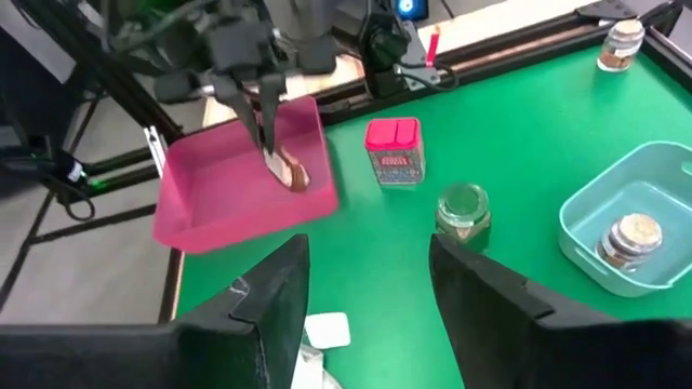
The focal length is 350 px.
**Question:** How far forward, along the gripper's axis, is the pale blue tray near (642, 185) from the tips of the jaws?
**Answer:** 0.272 meters.

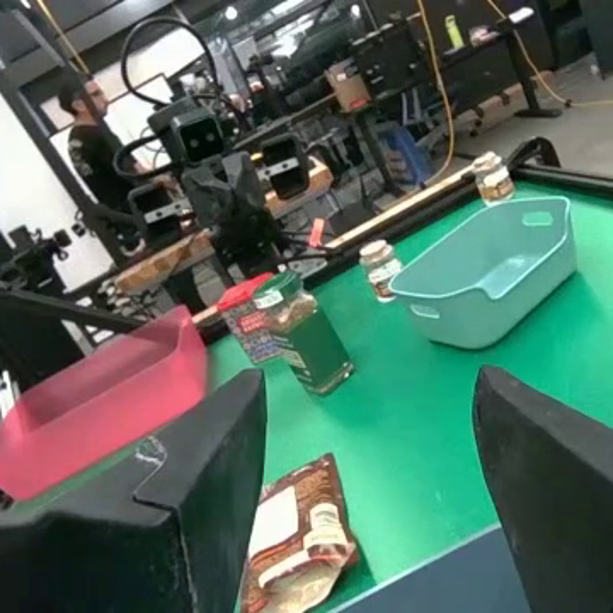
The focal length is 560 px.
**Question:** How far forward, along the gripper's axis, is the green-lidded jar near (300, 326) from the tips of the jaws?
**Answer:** 0.341 meters.

